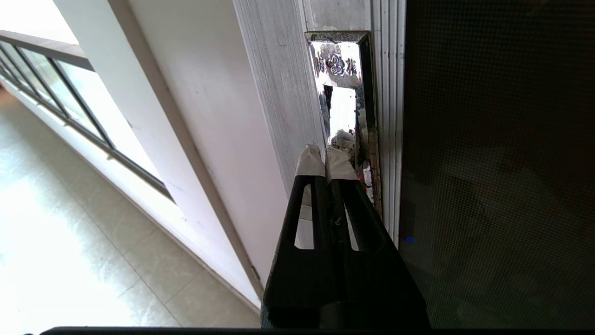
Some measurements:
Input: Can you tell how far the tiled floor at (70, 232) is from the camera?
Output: 2.186m
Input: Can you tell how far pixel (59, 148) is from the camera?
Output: 2.981m
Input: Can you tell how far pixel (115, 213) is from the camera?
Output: 2.243m
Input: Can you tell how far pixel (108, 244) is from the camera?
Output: 2.065m
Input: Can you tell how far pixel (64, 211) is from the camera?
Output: 2.347m
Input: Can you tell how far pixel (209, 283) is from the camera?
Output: 1.730m
